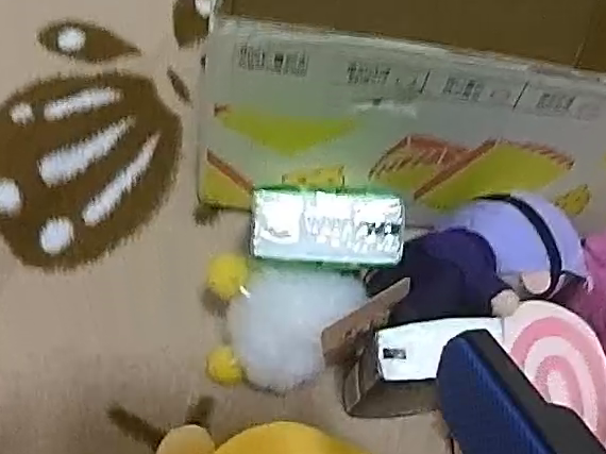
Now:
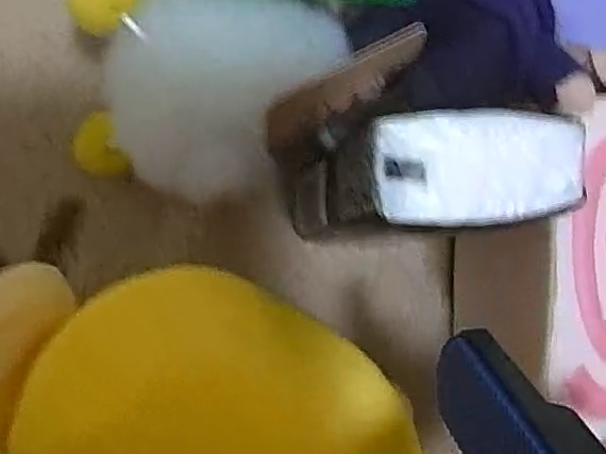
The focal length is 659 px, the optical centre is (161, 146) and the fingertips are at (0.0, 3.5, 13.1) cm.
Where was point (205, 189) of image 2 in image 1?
[289, 388]
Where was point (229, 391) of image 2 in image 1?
out of view
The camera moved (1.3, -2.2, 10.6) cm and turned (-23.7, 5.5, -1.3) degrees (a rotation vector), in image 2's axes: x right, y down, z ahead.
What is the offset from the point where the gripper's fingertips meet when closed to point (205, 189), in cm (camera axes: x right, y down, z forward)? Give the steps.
Same point in image 1: (289, 388)
Lens distortion: too large to triangulate
Depth by eye ≈ 13.6 cm
Right of the camera = (x - centre x) · depth / focal length = (205 - 161) · 13.6 / 659 = 0.9 cm
Down from the camera = (y - centre y) · depth / focal length = (189 - 146) · 13.6 / 659 = 0.9 cm
From the fingertips = (right, down, depth) - fingertips = (0.9, 0.9, 13.6) - (0.0, 3.5, 13.1) = (0.9, -2.6, 0.5) cm
Between the fingers? no
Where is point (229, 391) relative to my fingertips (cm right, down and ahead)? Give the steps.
Same point in image 1: out of view, so can't triangulate
Depth by eye ≈ 11.5 cm
Right of the camera ≈ 1.3 cm
Down from the camera ≈ 4.5 cm
From the fingertips = (right, down, depth) - fingertips = (1.3, 4.5, 11.5) - (0.0, 3.5, 13.1) = (1.3, 1.0, -1.6) cm
Between the fingers? yes
